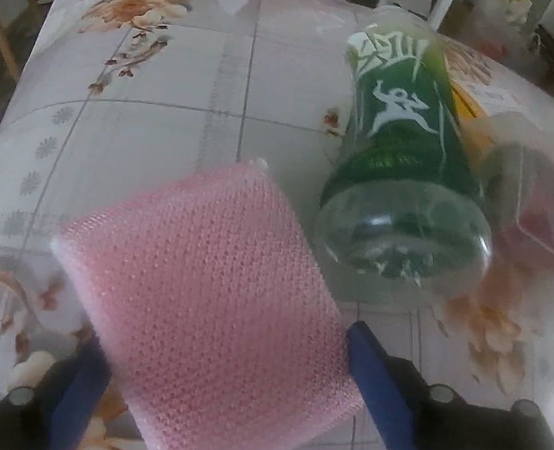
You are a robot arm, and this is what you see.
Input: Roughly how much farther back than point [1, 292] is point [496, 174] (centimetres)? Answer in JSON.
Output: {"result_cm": 4.2}
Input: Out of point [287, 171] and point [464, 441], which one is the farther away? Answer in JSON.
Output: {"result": "point [287, 171]"}
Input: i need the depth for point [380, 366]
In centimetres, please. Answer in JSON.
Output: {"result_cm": 8.7}
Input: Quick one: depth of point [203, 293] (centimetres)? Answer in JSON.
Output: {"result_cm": 10.4}
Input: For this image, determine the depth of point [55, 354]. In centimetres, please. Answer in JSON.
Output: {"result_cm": 10.7}
